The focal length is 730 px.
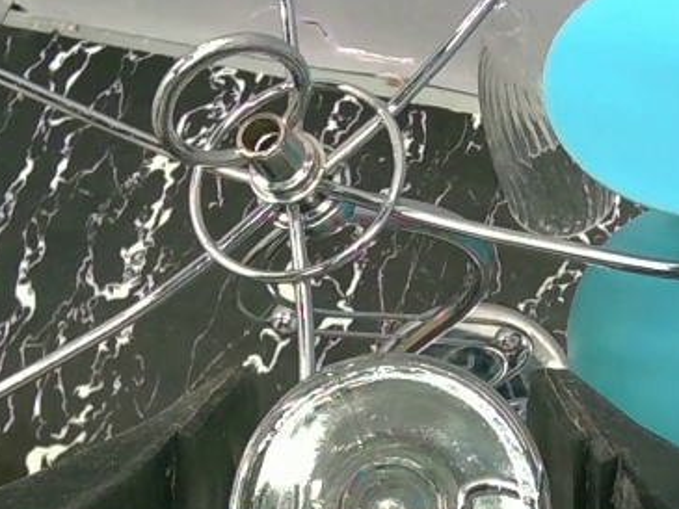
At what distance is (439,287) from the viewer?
0.505 meters

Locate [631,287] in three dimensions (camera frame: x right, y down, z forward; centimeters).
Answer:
(8.4, 0.9, 20.2)

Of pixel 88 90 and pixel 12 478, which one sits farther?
pixel 88 90

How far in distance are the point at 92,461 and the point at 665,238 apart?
0.528 feet

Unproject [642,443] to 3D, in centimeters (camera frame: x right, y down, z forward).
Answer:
(4.1, 2.6, 9.4)

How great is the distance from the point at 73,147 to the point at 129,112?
0.182 feet

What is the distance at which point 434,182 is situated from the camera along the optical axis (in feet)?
1.764

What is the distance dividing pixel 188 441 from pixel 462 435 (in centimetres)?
4.8

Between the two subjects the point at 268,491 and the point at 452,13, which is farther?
the point at 452,13

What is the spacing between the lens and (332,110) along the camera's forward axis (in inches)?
23.21

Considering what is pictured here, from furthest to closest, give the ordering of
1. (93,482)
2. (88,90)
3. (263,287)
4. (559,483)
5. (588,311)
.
1. (88,90)
2. (263,287)
3. (588,311)
4. (559,483)
5. (93,482)

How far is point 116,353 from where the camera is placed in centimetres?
56.4

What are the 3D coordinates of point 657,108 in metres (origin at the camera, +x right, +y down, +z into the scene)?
(0.065, -0.030, 0.145)

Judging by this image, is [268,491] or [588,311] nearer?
[268,491]

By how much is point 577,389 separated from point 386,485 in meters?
0.037

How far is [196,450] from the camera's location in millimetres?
101

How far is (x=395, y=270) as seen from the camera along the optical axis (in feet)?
1.708

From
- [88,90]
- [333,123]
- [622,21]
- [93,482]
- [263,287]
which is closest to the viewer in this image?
[93,482]

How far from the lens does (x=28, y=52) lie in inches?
28.04

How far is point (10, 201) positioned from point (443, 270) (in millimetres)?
377

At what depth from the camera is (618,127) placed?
0.144 meters

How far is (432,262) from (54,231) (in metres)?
0.314

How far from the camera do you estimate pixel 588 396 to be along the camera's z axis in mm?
118
